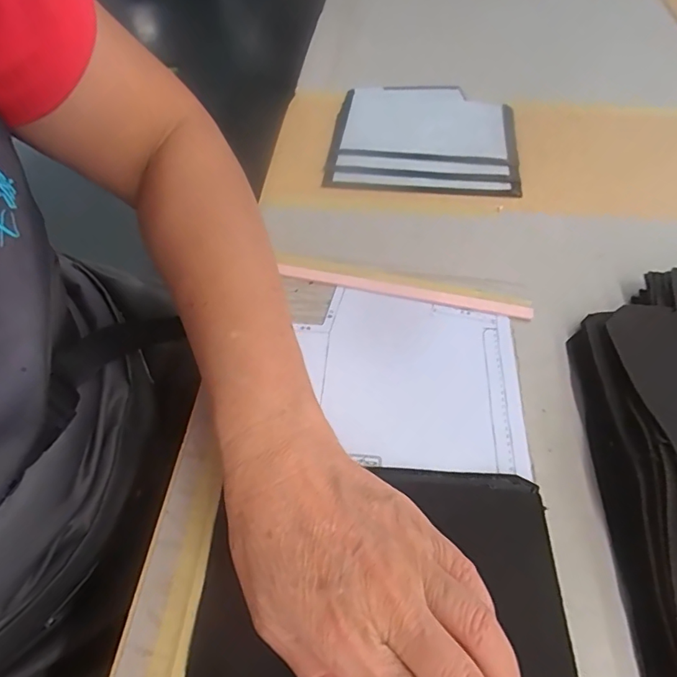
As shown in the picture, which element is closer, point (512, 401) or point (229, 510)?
point (229, 510)

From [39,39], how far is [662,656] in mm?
394

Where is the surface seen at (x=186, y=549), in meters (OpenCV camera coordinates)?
(-0.078, 0.109, 0.251)

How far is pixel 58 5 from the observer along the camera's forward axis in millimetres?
224

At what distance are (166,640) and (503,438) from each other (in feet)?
0.668

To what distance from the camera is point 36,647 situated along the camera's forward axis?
308mm

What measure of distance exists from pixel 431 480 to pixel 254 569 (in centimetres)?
10.8

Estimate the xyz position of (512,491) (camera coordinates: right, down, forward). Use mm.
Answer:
(95, 83, 264)

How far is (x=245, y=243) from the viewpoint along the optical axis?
275 millimetres

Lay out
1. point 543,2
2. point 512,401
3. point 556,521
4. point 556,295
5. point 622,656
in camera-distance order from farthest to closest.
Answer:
point 543,2
point 556,295
point 512,401
point 556,521
point 622,656

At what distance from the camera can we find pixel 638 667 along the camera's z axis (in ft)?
0.710

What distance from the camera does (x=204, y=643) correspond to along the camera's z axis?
0.226m

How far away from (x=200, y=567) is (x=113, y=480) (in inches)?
4.72

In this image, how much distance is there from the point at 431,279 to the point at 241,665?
264mm

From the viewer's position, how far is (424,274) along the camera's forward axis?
36.5 centimetres

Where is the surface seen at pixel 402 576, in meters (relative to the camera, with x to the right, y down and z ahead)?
(0.026, 0.097, 0.199)

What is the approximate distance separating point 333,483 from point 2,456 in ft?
0.529

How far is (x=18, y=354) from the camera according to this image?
0.757ft

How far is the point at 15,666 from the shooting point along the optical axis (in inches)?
11.78

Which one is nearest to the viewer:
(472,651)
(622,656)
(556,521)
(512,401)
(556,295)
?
(472,651)

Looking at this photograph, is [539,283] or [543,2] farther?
[543,2]

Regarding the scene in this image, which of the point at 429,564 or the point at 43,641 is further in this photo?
the point at 43,641

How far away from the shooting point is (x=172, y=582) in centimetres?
24.2
